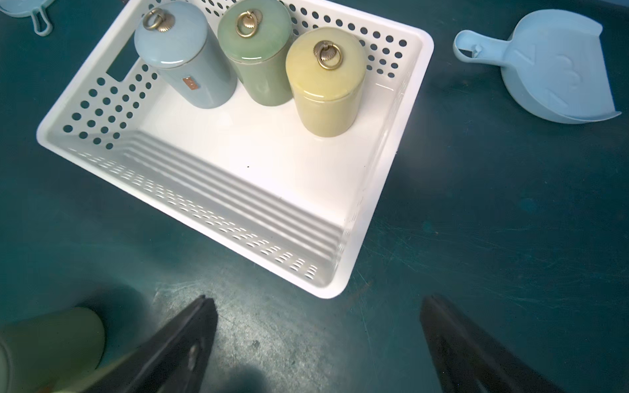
(1) Estimate depth: point x=104, y=271. Use m.
Solution: around 0.277 m
(2) In three-dimensional space, how far apart are point x=298, y=279 and point x=365, y=360? Use m.
Solution: around 0.136 m
(3) Quick one: depth of point x=365, y=360? Use m.
Solution: around 0.245 m
